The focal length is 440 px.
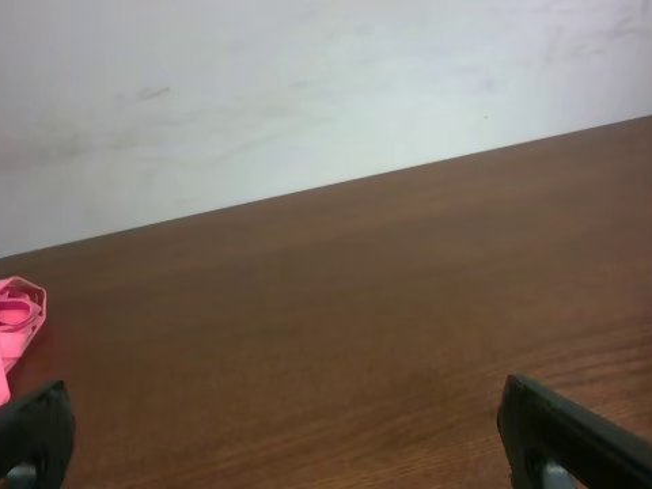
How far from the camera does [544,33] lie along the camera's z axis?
630mm

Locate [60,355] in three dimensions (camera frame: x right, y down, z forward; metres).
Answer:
(-0.240, 0.100, 0.378)

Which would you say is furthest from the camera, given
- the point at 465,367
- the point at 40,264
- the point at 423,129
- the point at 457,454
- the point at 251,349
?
the point at 423,129

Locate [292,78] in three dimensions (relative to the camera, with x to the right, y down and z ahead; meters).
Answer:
(-0.044, -0.215, 0.566)

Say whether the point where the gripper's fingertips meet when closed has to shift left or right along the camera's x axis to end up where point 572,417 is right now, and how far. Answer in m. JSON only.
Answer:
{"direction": "right", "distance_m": 0.050}

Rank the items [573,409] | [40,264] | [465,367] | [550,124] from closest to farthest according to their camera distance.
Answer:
[573,409], [465,367], [40,264], [550,124]

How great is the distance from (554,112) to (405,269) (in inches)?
16.86

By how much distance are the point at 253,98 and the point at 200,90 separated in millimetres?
68

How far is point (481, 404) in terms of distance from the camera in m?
0.30

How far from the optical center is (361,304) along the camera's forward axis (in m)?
0.40

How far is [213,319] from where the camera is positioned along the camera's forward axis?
401 millimetres

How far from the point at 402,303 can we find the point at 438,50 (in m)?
0.38

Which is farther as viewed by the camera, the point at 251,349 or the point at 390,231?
the point at 390,231

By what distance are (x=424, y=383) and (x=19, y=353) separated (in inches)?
13.69

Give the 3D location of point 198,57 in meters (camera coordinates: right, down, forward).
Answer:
(-0.156, -0.228, 0.526)

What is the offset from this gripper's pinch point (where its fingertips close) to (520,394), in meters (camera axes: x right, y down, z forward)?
(0.047, -0.004, -0.004)

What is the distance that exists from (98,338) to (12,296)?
100 mm

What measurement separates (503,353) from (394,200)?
283 mm

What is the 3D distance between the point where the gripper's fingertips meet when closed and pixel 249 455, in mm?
212

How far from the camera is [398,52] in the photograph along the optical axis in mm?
589

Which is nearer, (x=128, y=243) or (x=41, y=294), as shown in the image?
(x=41, y=294)

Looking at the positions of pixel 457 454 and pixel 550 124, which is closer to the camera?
pixel 457 454

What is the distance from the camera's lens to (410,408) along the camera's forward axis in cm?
29.9

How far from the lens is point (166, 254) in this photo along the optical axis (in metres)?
0.52

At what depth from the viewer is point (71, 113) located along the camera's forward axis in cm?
51.5

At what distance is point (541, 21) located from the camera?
620 mm

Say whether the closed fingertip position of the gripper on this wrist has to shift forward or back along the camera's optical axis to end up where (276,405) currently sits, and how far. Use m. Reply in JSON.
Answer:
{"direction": "forward", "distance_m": 0.214}
